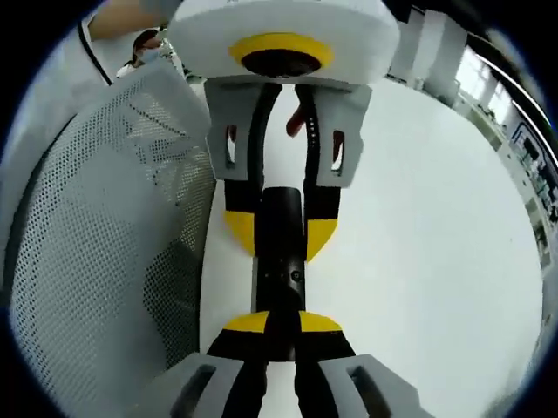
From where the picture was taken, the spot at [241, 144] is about 4.2 inches away.
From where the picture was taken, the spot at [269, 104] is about 3.8 inches away.
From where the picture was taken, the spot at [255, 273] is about 6.0 inches away.
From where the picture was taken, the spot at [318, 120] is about 3.5 inches away.
